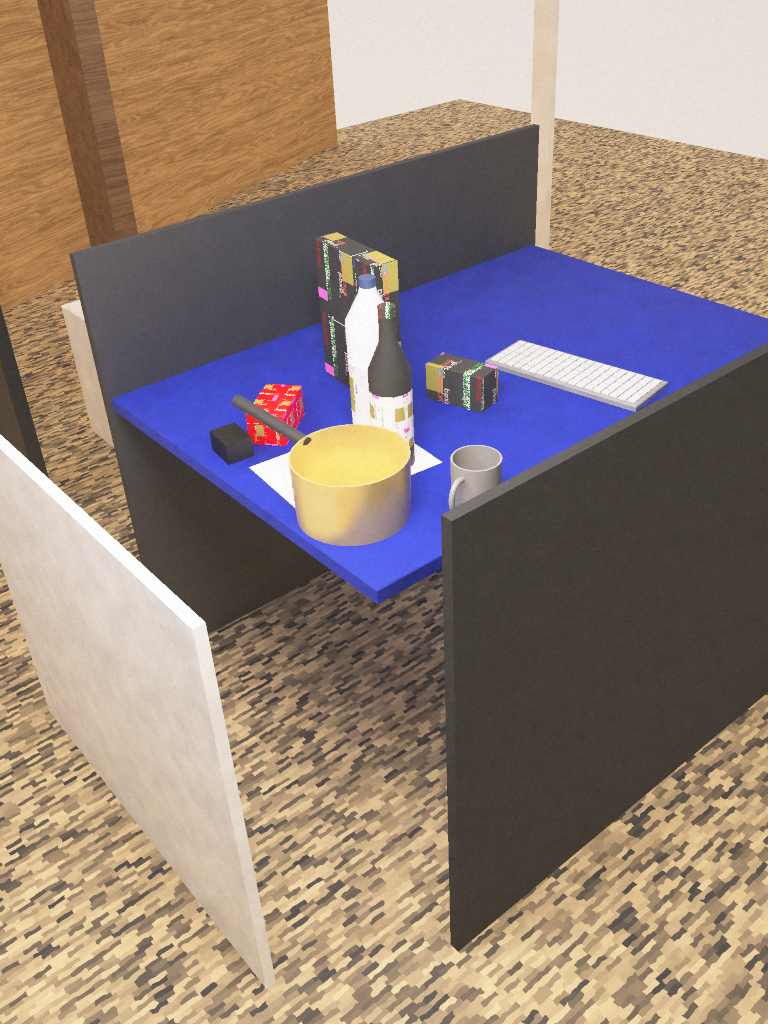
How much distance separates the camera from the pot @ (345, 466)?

6 feet

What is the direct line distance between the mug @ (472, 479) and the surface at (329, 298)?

2 feet

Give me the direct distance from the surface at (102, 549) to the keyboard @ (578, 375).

3 feet

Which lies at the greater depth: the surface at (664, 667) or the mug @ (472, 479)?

the surface at (664, 667)

